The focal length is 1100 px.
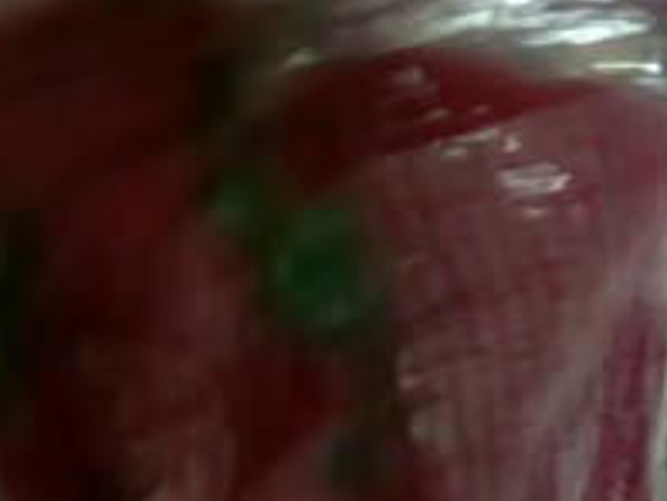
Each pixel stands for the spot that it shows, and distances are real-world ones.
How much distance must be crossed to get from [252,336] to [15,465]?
2.2 centimetres

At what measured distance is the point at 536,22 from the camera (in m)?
0.080

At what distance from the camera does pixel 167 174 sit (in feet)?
0.248

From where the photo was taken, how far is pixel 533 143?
0.077m

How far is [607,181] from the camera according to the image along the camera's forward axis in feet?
0.258

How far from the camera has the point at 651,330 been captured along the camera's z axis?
0.263 ft

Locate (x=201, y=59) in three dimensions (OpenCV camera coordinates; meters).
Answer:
(-0.009, -0.013, 0.078)

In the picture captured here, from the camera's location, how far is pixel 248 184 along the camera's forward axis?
0.246 ft

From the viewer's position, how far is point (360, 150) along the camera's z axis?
7.5 centimetres

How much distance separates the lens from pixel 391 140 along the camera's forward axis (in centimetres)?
7.6

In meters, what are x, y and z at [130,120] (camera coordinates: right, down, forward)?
(-0.014, -0.009, 0.077)

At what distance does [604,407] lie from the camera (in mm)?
77

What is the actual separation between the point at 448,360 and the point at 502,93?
0.062ft

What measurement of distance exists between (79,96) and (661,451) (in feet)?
0.164

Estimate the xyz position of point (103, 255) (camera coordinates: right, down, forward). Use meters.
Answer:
(-0.015, 0.001, 0.075)

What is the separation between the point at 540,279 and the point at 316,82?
0.020 m
